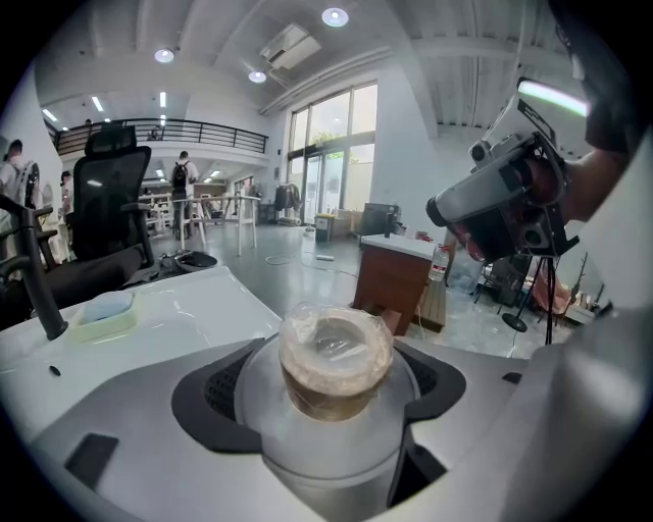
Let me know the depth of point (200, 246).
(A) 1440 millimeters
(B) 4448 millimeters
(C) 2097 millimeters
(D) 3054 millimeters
(C) 2097 millimeters
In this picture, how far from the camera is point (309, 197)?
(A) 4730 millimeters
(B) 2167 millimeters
(A) 4730 millimeters
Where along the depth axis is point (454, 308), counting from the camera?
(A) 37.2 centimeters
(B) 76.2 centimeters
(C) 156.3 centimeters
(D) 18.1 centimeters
(C) 156.3 centimeters
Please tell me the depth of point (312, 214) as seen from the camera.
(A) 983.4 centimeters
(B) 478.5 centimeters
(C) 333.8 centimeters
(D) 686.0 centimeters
(B) 478.5 centimeters
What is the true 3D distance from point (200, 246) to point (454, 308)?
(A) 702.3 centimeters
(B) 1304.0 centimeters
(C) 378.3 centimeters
(C) 378.3 centimeters
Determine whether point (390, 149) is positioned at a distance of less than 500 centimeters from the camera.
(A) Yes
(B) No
(A) Yes
